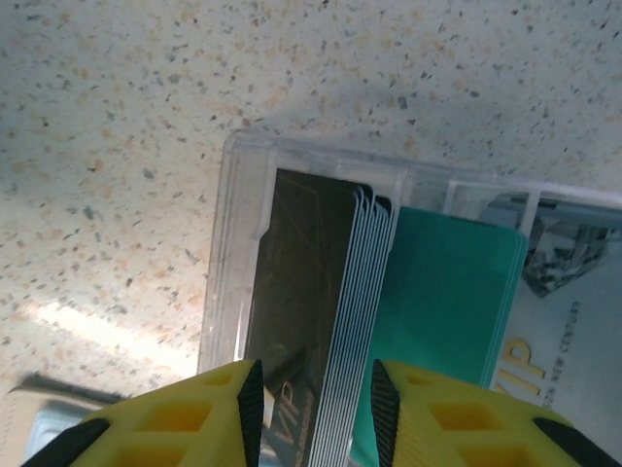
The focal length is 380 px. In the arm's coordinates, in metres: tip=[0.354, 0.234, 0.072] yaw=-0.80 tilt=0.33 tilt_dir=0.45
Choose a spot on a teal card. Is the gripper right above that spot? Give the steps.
Teal card: pixel (442, 292)
Going straight down, the gripper lands at: (316, 372)
Error right in the picture ≈ 0.037 m
Error up in the picture ≈ 0.017 m
Picture right, in the arm's axes = (cos(yaw), sin(yaw)) = (cos(-0.80), sin(-0.80)) = (0.697, -0.717)
Picture up, in the arm's axes = (-sin(yaw), cos(yaw)) = (0.717, 0.697)
Move = error right · picture right + error up · picture up = 0.037 · (0.697, -0.717) + 0.017 · (0.717, 0.697) = (0.038, -0.015) m
Target = tip + move = (0.354, 0.234) + (0.038, -0.015) = (0.392, 0.219) m
Length of the move = √(0.038² + (-0.015)²) = 0.041 m
Lined up (within 0.02 m)? 0.041 ≥ 0.02, so no
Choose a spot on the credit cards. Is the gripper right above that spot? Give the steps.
Credit cards: pixel (356, 283)
Going straight down, the gripper lands at: (316, 372)
Error right in the picture ≈ 0.010 m
Error up in the picture ≈ 0.022 m
Picture right, in the arm's axes = (cos(yaw), sin(yaw)) = (cos(-0.80), sin(-0.80)) = (0.697, -0.717)
Picture up, in the arm's axes = (-sin(yaw), cos(yaw)) = (0.717, 0.697)
Move = error right · picture right + error up · picture up = 0.010 · (0.697, -0.717) + 0.022 · (0.717, 0.697) = (0.023, 0.008) m
Target = tip + move = (0.354, 0.234) + (0.023, 0.008) = (0.377, 0.242) m
Length of the move = √(0.023² + 0.008²) = 0.024 m
Lined up (within 0.02 m)? 0.024 ≥ 0.02, so no
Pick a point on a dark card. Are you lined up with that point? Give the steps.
Dark card: pixel (301, 253)
Going straight down, the gripper lands at: (316, 372)
Error right in the picture ≈ -0.002 m
Error up in the picture ≈ 0.028 m
Picture right, in the arm's axes = (cos(yaw), sin(yaw)) = (cos(-0.80), sin(-0.80)) = (0.697, -0.717)
Picture up, in the arm's axes = (-sin(yaw), cos(yaw)) = (0.717, 0.697)
Move = error right · picture right + error up · picture up = -0.002 · (0.697, -0.717) + 0.028 · (0.717, 0.697) = (0.019, 0.021) m
Target = tip + move = (0.354, 0.234) + (0.019, 0.021) = (0.373, 0.255) m
Length of the move = √(0.019² + 0.021²) = 0.028 m
Lined up (within 0.02 m)? 0.028 ≥ 0.02, so no
